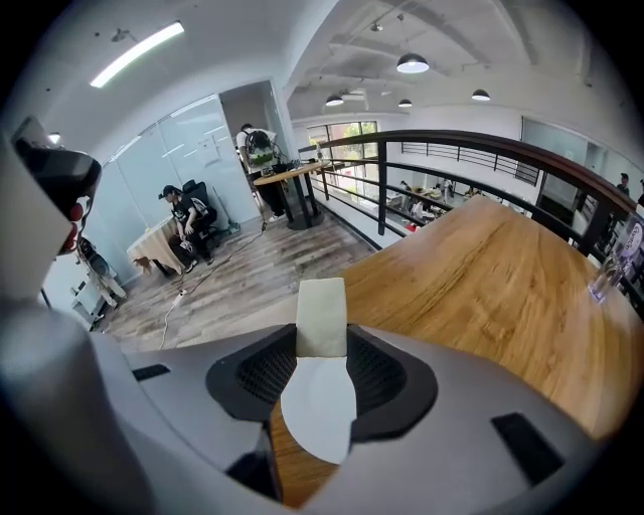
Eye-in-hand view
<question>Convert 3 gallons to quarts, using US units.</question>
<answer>12 quarts</answer>
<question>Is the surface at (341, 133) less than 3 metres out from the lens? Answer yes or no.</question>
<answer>no</answer>
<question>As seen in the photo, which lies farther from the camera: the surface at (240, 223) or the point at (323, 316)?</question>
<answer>the surface at (240, 223)</answer>
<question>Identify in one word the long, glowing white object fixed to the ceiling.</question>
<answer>light</answer>
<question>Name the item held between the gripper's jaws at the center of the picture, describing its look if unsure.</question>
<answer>a cream-colored block</answer>
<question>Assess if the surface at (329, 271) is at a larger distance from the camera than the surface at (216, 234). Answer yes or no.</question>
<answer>no</answer>
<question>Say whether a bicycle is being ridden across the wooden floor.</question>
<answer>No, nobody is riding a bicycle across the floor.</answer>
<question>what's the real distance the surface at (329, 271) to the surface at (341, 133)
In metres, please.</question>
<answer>6.20 metres</answer>
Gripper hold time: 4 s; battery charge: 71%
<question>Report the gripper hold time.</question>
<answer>The gripper hold time is 4 s.</answer>
